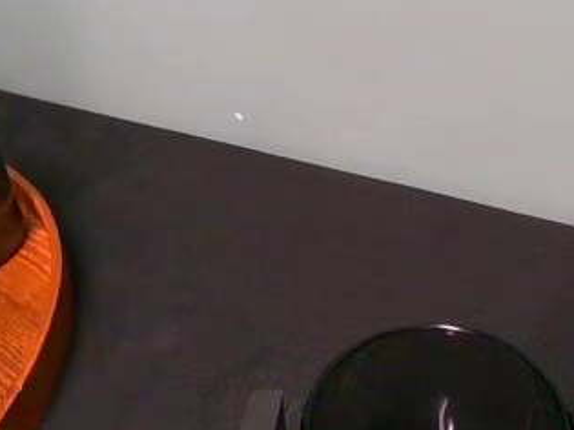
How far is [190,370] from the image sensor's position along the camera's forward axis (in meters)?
0.279

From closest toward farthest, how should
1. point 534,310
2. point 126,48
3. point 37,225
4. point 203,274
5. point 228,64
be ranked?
point 534,310 → point 203,274 → point 37,225 → point 228,64 → point 126,48

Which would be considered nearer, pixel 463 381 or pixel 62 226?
pixel 463 381

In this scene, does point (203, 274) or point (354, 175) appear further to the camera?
point (354, 175)

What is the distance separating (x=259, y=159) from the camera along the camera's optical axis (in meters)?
0.407

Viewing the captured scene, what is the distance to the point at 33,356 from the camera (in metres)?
0.271

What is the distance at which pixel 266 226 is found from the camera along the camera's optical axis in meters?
0.353

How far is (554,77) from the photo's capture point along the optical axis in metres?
0.305

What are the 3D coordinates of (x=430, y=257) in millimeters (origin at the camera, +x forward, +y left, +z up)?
(321, -65, -20)

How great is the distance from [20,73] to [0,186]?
0.194 meters

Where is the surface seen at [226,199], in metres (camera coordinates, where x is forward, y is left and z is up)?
(0.375, 0.029, 0.008)

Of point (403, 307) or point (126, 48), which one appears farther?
point (126, 48)

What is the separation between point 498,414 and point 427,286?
11.7 cm

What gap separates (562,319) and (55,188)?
26.9 centimetres

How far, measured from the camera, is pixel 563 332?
27.3 cm

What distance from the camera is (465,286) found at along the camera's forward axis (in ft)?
0.990

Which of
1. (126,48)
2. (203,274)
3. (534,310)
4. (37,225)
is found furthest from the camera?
(126,48)

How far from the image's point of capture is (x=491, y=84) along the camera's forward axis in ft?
1.064

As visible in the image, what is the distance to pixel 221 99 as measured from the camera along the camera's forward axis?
1.376 ft

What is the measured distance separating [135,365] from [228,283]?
2.14 inches

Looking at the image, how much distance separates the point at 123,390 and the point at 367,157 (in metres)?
0.178

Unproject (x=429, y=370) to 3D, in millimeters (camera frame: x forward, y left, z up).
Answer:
(197, -40, -43)

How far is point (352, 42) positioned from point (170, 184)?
0.122 m
